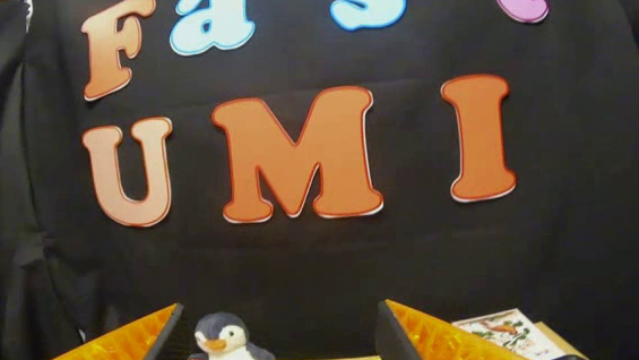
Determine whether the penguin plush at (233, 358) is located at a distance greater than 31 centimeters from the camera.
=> yes
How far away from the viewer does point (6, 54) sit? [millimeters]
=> The camera is separated from point (6, 54) by 918 millimeters.
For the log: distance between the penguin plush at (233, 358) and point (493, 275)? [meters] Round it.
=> The estimated distance from point (493, 275) to the penguin plush at (233, 358) is 0.64 meters.
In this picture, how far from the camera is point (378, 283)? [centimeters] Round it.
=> Measured from the camera, point (378, 283) is 87 centimeters away.
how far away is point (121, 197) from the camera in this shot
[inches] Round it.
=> Relative to the camera, point (121, 197) sits at a depth of 38 inches.
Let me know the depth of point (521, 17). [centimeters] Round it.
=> In this image, the depth of point (521, 17) is roughly 77 centimeters.
